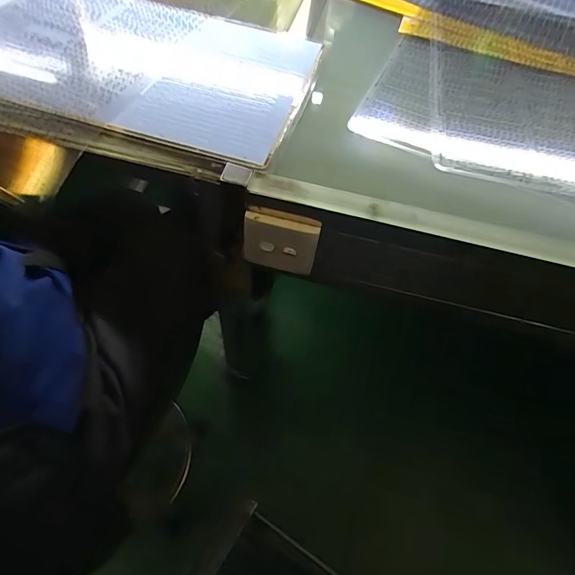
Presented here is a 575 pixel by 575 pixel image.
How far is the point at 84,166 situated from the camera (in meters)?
0.463

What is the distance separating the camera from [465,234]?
0.411m

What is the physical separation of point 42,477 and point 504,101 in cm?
64.2

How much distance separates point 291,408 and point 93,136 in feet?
3.404

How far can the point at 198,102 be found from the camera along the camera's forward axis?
773mm

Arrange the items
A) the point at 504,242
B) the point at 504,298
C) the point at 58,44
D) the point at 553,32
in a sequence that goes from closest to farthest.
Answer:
the point at 504,242 < the point at 504,298 < the point at 58,44 < the point at 553,32

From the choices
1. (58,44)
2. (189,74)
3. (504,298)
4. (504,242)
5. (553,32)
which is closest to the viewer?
(504,242)

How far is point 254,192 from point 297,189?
46 mm

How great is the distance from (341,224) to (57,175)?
34.7cm

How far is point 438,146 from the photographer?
0.831m

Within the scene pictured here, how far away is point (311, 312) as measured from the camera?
1.346 metres

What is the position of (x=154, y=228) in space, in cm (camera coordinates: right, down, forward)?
(-18.0, -8.0, 54.0)

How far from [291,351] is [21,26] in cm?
106.6

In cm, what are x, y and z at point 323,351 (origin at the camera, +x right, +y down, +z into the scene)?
(11.9, 21.0, 132.5)

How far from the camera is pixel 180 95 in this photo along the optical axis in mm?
770

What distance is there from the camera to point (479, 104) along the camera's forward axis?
53.1cm

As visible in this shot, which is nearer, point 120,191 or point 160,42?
point 120,191

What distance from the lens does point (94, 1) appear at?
60.1cm

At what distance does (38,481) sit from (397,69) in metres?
0.616

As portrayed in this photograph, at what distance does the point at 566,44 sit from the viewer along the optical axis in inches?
23.56

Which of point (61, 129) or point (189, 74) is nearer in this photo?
point (61, 129)

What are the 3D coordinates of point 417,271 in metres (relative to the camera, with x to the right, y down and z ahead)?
(0.154, -0.019, 0.481)

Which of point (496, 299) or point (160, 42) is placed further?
point (160, 42)
